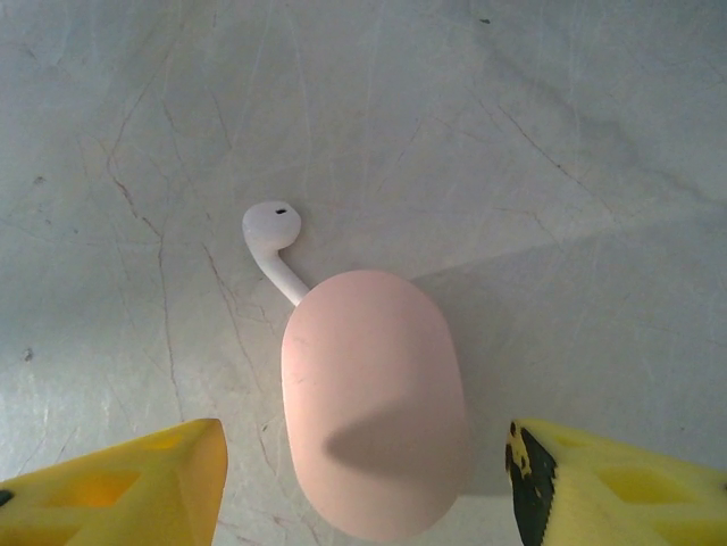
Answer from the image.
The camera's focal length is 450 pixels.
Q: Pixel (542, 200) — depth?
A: 12.1 cm.
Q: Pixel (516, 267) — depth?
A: 12.0 cm.
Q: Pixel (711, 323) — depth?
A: 10.8 cm.
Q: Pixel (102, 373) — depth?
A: 14.0 cm.
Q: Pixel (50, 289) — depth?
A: 14.9 cm.
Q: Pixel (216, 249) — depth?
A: 13.8 cm.
